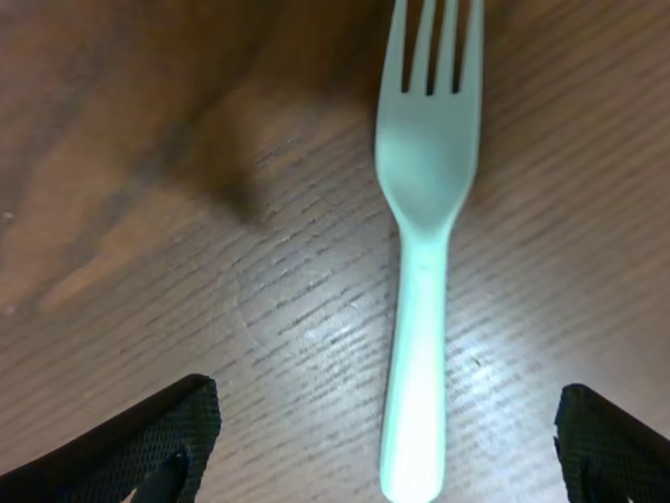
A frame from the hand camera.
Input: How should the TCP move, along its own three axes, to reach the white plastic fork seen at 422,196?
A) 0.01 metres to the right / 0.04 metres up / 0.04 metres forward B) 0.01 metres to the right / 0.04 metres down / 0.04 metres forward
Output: A
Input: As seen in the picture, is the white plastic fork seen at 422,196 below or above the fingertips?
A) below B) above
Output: B
